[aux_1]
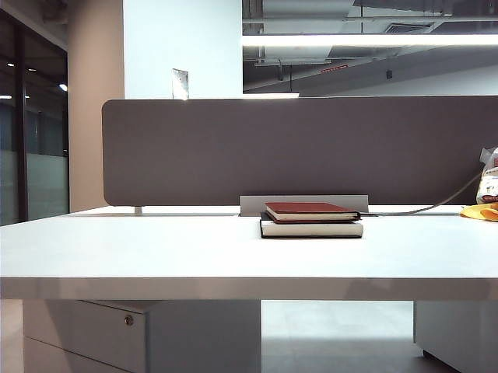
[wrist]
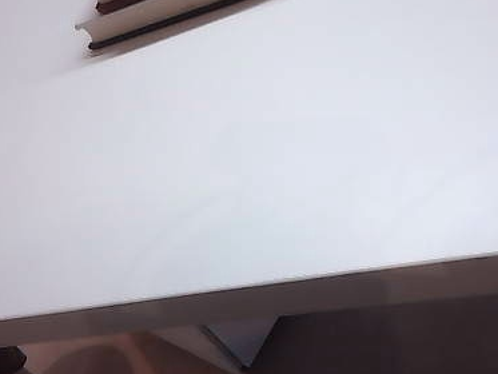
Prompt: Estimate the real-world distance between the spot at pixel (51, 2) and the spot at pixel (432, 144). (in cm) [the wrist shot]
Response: about 47.2cm

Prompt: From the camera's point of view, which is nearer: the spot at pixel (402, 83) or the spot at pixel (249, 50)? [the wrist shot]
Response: the spot at pixel (402, 83)

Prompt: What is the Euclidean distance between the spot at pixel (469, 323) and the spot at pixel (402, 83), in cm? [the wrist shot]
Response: about 78.7cm

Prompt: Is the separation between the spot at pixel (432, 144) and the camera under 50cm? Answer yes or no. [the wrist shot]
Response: yes

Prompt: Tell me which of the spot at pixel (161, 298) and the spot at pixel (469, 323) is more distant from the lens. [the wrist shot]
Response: the spot at pixel (469, 323)

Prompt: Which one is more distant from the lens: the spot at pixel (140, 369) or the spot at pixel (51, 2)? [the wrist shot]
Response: the spot at pixel (140, 369)

